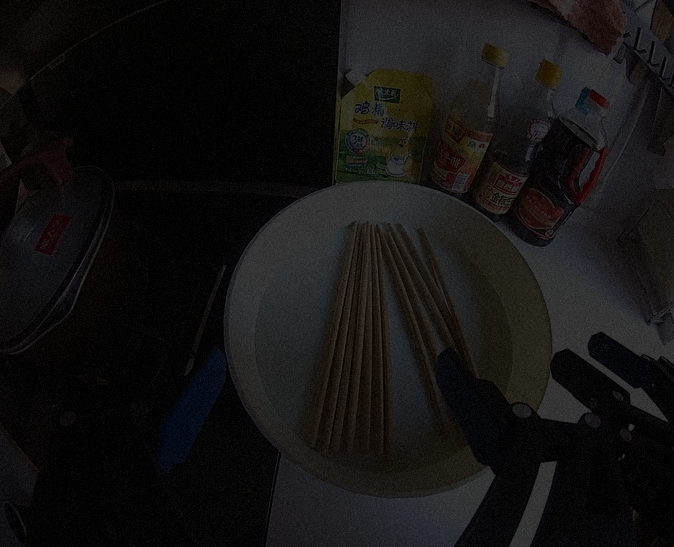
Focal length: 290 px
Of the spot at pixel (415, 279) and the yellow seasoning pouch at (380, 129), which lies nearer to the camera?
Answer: The spot at pixel (415, 279) is closer.
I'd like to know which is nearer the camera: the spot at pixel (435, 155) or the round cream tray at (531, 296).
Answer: It looks like the round cream tray at (531, 296) is nearer.
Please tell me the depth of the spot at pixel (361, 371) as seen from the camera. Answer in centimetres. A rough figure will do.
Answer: 24 cm from the camera.
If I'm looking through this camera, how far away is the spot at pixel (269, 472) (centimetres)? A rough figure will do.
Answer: It's about 20 cm away.
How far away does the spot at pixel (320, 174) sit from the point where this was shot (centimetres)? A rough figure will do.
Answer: I'd say 36 cm.
